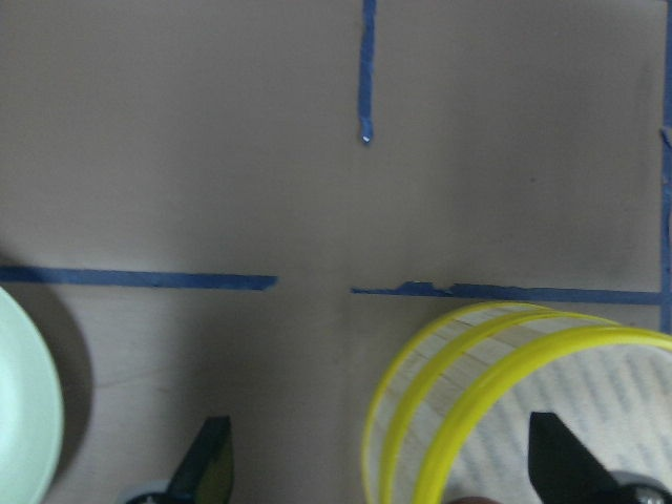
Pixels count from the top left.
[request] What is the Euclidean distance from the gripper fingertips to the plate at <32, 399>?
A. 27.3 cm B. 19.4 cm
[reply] A.
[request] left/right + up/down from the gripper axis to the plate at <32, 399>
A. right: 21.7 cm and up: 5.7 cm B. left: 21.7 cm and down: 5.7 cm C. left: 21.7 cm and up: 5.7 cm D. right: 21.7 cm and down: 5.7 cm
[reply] B.
